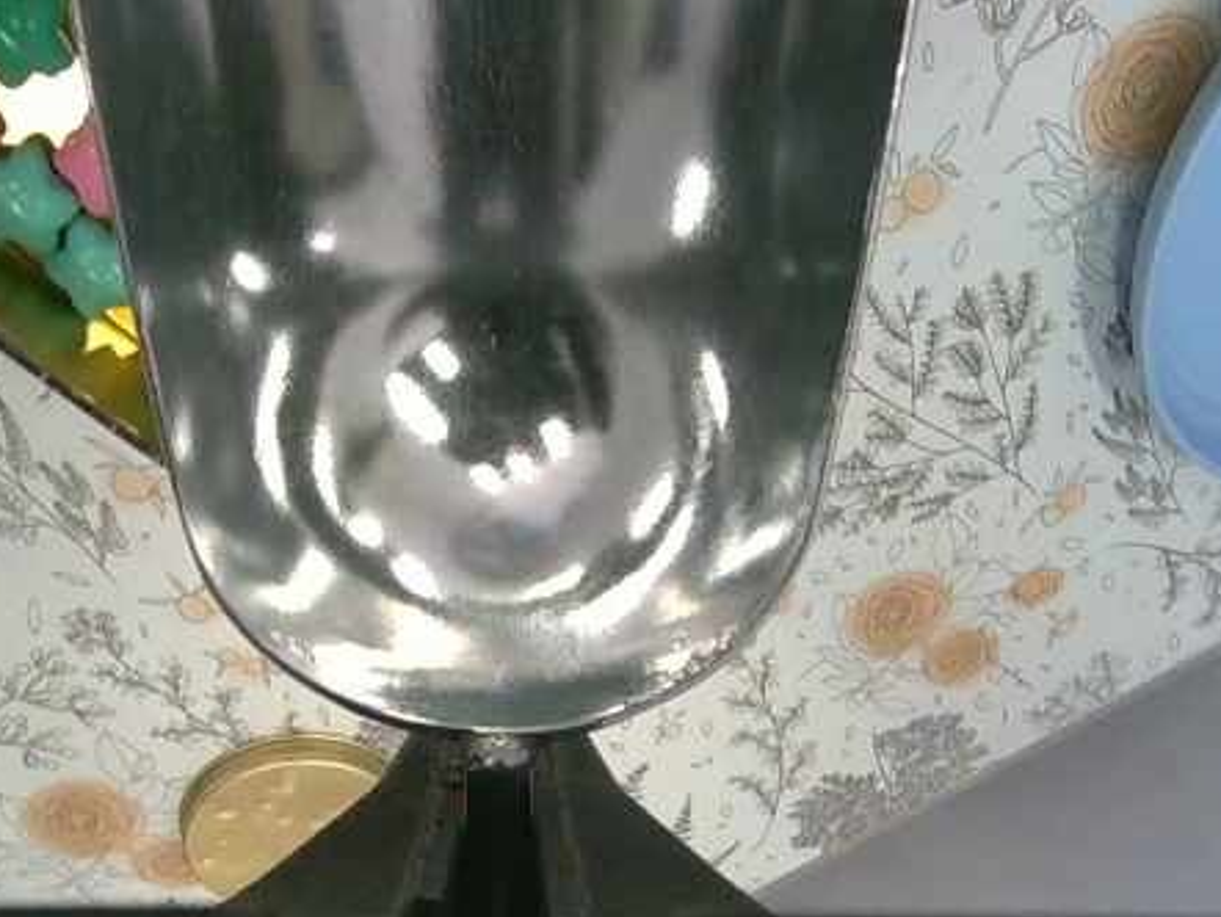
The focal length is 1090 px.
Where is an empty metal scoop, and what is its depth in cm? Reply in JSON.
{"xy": [504, 324], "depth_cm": 9.4}
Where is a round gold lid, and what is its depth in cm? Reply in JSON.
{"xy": [280, 807], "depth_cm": 38.4}
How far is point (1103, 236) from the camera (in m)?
0.32
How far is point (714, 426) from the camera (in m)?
0.10
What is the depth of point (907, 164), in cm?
29.4
